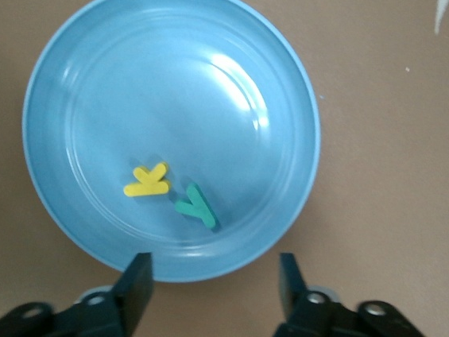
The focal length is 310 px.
Sideways, where's the blue plate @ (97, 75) compared to the fingertips? Give it in centimeters. Return JSON. Count left as positive. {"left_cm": 8.4}
Using the camera on my hand, how far up or down is the blue plate from where I point? Give it in centimeters. Return JSON. Count up as positive. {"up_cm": 10.9}
How much approach distance remains between the fingertips and the blue plate? Give it in centimeters. Return JSON. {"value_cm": 5.7}
